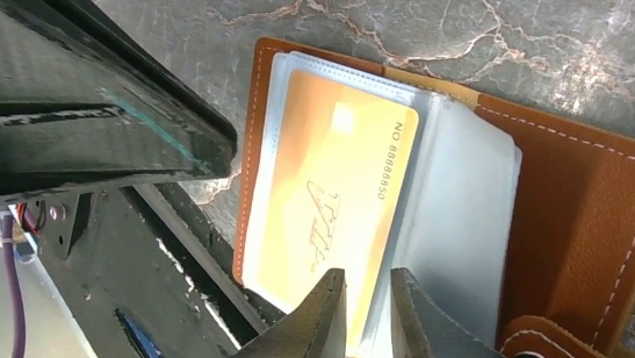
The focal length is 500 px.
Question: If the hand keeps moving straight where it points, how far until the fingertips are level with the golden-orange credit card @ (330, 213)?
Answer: 27 millimetres

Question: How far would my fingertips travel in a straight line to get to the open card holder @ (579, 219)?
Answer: 61 millimetres

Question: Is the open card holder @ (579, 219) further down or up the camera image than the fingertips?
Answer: up

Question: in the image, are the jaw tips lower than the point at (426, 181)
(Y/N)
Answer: Y

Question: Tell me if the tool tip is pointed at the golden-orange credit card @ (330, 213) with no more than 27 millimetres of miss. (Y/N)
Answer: Y

